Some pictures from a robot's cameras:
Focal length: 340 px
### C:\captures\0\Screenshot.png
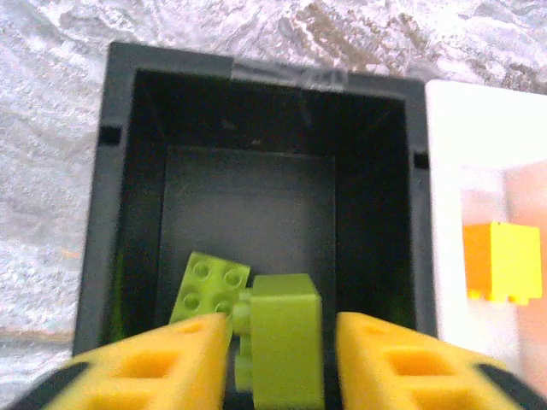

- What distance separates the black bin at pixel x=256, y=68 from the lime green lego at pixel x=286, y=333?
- My estimate is 91 mm.
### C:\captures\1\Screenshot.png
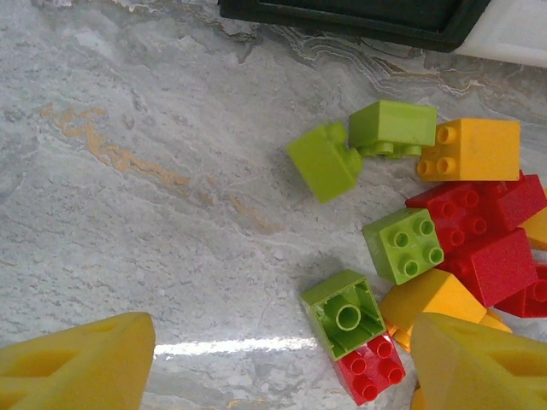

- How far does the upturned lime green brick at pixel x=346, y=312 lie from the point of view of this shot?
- Around 172 mm.
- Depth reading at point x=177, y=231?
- Point x=177, y=231 sits about 165 mm away.
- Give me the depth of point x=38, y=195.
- 150 mm, roughly.
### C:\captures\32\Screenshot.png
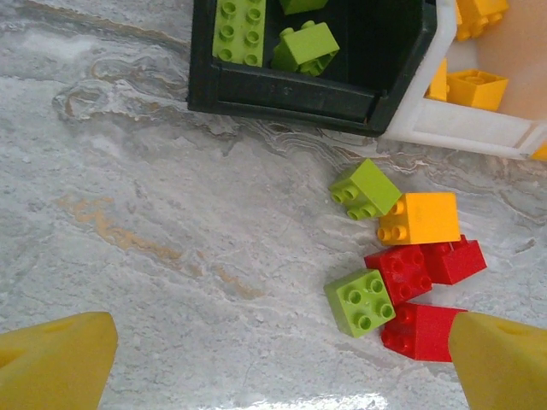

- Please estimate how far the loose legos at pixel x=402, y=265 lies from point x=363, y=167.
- Roughly 67 mm.
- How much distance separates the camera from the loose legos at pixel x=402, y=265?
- 211 mm or so.
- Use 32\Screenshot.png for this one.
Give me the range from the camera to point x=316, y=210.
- I'd say 222 mm.
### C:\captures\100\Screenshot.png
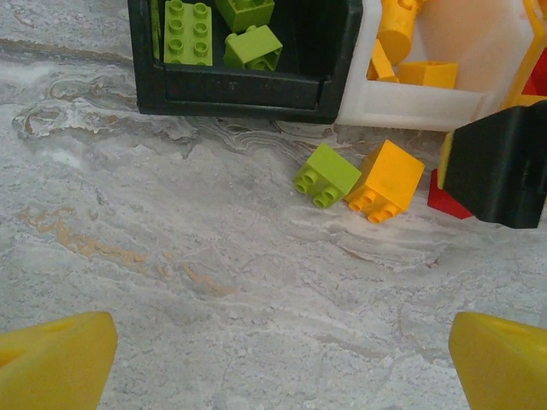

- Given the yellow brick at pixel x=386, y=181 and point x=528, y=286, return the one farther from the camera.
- Point x=528, y=286 is further away.
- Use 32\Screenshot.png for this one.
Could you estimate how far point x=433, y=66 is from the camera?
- Roughly 183 mm.
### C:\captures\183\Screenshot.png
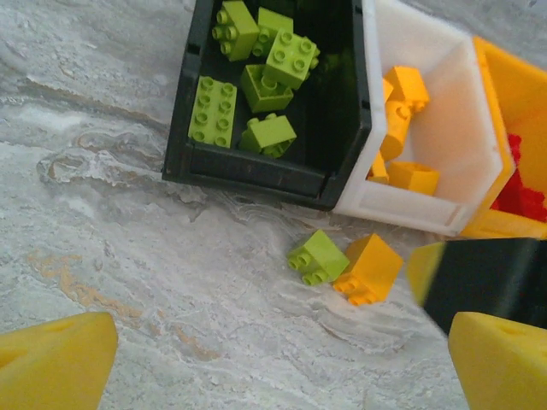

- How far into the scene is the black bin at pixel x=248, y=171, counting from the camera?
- The camera is 216 mm from the black bin at pixel x=248, y=171.
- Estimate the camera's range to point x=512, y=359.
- Around 69 mm.
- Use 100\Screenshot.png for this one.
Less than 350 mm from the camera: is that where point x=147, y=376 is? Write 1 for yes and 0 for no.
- 1
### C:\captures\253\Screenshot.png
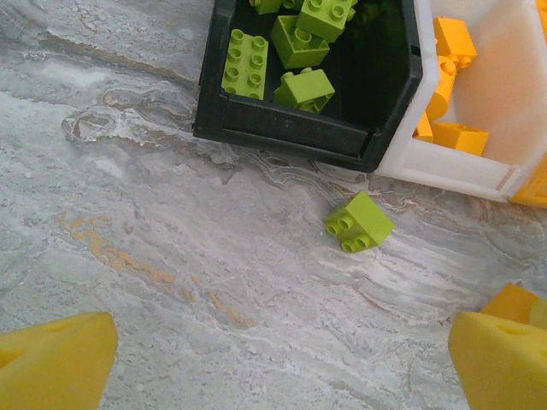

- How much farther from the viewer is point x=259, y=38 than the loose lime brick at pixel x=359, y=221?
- My estimate is 35 mm.
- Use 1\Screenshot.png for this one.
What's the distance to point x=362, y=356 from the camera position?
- Roughly 170 mm from the viewpoint.
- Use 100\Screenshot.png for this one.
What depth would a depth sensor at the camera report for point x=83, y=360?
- About 79 mm.
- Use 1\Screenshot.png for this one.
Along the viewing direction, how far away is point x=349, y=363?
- 166 mm from the camera.
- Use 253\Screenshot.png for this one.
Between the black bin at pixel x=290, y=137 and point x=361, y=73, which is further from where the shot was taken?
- Point x=361, y=73, by depth.
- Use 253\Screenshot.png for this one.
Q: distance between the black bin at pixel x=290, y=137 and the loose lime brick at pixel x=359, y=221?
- Approximately 66 mm.
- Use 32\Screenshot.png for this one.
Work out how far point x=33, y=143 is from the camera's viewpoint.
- The depth is 181 mm.
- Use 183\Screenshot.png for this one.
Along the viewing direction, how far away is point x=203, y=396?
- Close to 198 mm.
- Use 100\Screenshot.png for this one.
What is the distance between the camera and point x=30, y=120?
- 198 mm from the camera.
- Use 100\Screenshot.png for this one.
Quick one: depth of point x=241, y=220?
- 212 mm or so.
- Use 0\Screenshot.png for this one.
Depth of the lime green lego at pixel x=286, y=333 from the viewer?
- Maybe 92 mm.
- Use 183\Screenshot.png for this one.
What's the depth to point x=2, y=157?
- 200 mm from the camera.
